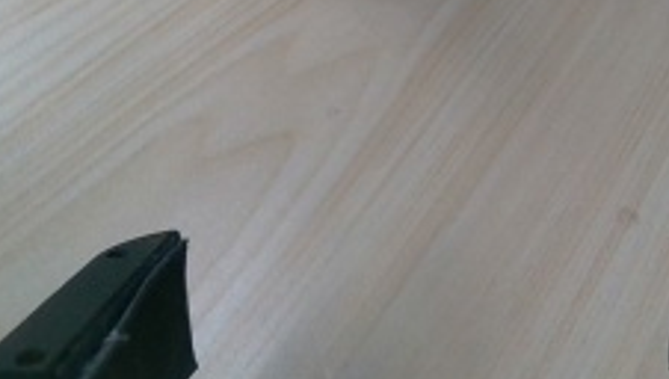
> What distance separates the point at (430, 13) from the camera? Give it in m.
0.21 m or so.
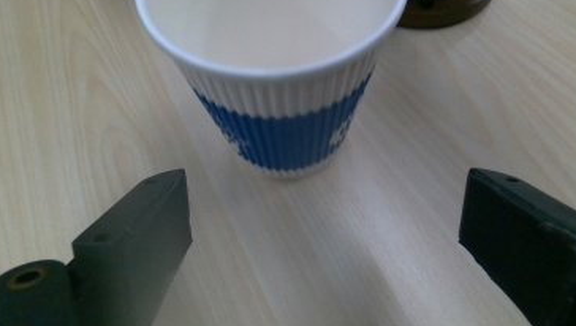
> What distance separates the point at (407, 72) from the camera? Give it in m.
0.19 m or so.
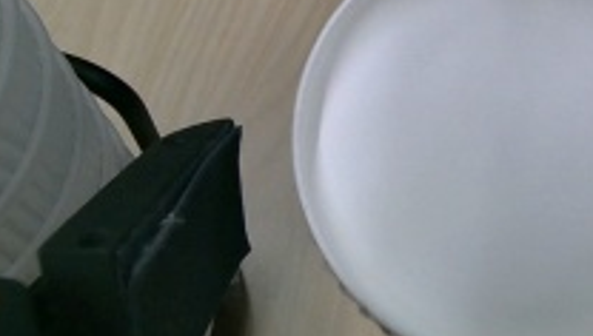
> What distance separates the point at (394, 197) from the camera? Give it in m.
0.08 m or so.
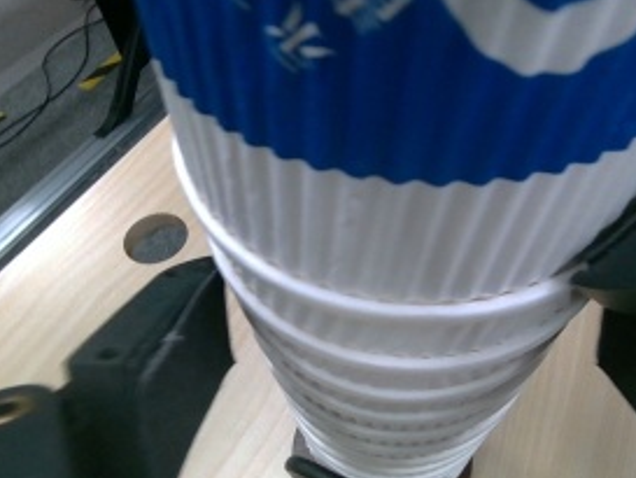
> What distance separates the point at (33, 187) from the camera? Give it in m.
1.39 m or so.
